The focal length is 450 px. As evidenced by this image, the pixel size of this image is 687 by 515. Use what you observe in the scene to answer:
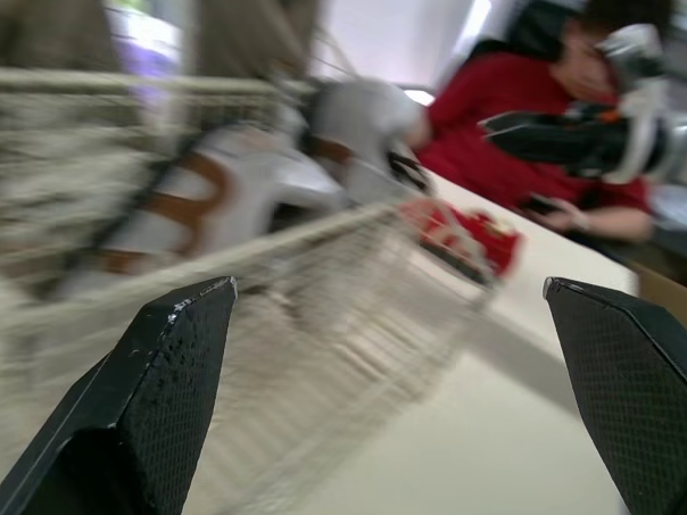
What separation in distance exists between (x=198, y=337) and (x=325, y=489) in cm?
19.3

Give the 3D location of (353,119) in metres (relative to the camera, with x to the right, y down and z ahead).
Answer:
(0.005, -0.071, 0.233)

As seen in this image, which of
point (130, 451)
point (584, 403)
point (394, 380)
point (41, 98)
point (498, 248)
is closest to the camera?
point (130, 451)

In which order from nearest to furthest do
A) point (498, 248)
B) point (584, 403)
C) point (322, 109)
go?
point (584, 403)
point (322, 109)
point (498, 248)

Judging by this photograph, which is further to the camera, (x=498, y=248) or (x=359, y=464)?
(x=498, y=248)

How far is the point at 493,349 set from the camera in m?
0.39

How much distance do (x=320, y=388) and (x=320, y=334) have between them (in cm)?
4.9

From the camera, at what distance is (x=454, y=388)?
33.5cm

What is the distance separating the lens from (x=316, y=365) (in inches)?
12.26

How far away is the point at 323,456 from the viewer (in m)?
0.26

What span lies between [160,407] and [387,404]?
0.26 meters

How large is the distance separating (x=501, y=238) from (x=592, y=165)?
5.89 inches

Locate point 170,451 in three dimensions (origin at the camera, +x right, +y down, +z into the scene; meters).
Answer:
(-0.026, 0.029, 0.067)

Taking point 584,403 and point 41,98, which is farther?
point 41,98

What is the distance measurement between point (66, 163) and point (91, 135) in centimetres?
1.6

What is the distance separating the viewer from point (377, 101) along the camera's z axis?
0.24m

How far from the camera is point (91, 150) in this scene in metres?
0.19

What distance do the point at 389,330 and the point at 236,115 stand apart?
0.21 meters

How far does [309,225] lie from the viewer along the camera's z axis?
0.23 metres

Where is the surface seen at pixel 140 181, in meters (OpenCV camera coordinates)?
(-0.093, -0.035, 0.207)

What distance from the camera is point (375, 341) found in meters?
0.35

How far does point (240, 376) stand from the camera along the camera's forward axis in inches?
11.16

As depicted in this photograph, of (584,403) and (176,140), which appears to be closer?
(584,403)
